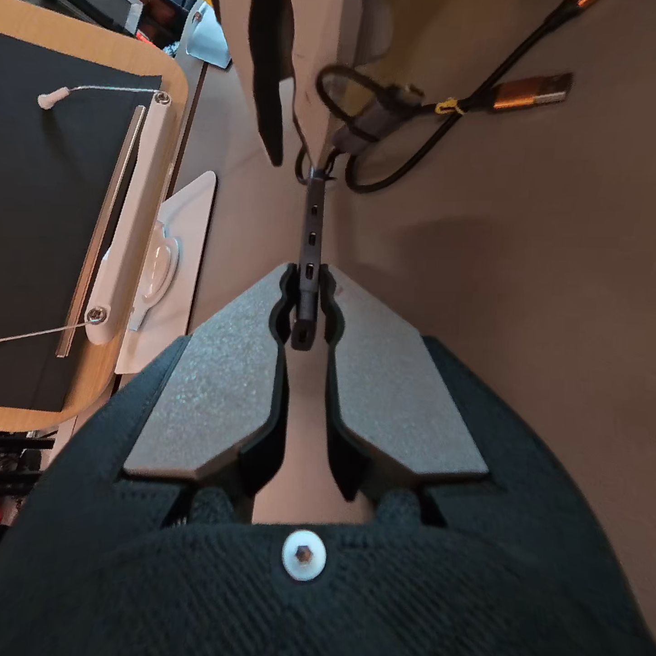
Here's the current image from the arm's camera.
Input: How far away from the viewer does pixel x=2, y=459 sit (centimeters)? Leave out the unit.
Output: 260.7
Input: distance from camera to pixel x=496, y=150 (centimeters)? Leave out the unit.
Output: 18.1
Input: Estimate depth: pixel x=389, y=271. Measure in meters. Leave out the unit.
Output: 0.206
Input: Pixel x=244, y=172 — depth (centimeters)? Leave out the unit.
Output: 34.8
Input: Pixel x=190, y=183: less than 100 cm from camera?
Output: yes
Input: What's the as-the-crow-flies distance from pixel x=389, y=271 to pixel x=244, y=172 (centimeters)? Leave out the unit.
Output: 22.1
